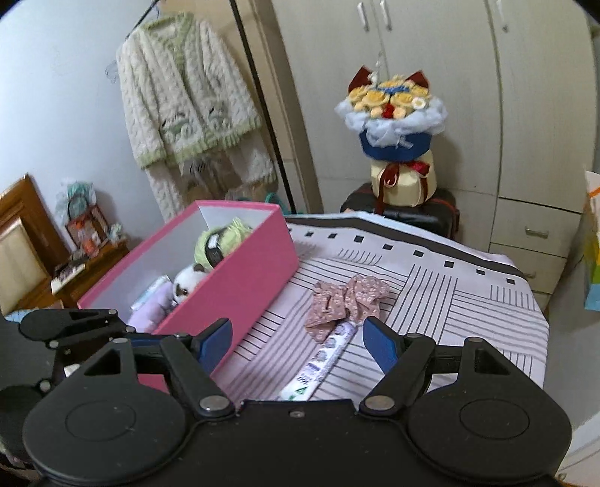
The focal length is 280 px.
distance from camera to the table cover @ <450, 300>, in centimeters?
Approx. 32.4 centimeters
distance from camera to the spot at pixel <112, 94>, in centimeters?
Approx. 109.7 centimeters
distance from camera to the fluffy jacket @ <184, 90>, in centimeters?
Approx. 88.0 centimeters
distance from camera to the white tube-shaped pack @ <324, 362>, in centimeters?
Approx. 28.9 centimeters
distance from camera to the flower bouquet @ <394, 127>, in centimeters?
Approx. 55.6 centimeters
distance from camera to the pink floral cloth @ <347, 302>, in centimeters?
Approx. 30.3 centimeters
